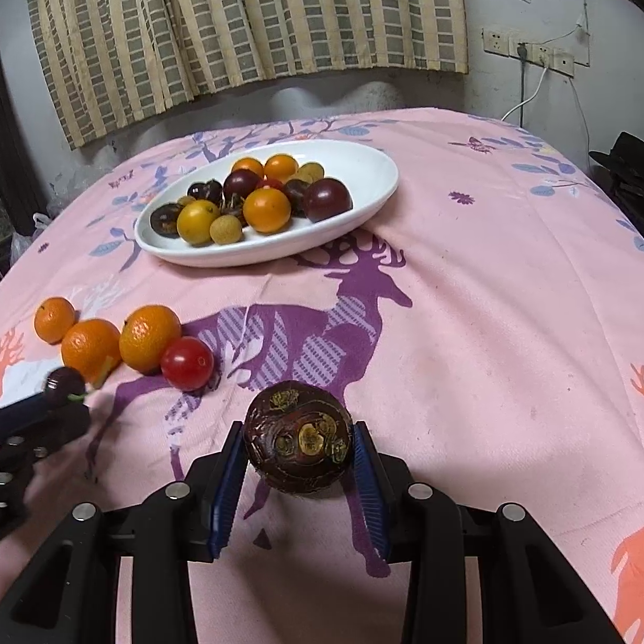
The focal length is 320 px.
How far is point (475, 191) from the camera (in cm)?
26.3
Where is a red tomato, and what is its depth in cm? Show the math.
Pixel: (189, 359)
Edges: (173, 386), (202, 342)
Span in pixels = √((202 - 173)² + (386 - 342)²) = 53 px
True span ≈ 2.8 cm
Depth = focal length · true span / span in pixels = 320 · 2.8 / 53 = 16.9 cm
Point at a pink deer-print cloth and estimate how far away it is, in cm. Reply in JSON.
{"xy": [511, 343], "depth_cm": 14.6}
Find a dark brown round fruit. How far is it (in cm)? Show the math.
Pixel: (296, 428)
Edges: (298, 382), (298, 493)
Span in pixels = 493 - 382 = 111 px
True span ≈ 4.0 cm
Depth = focal length · true span / span in pixels = 320 · 4.0 / 111 = 11.5 cm
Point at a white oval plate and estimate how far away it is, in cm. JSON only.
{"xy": [366, 170], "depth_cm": 28.7}
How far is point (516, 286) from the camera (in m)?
0.18
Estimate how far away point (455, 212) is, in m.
0.24
